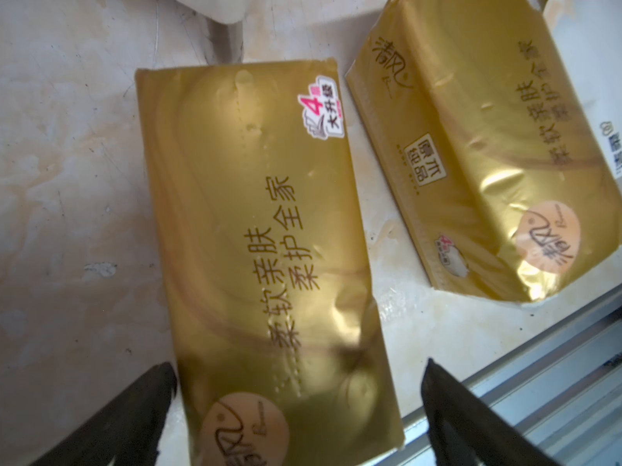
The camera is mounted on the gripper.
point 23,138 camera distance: 5.4 in.
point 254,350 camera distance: 3.4 in.
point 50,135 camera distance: 5.6 in.
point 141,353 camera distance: 5.7 in.
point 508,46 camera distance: 5.0 in.
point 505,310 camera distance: 8.3 in.
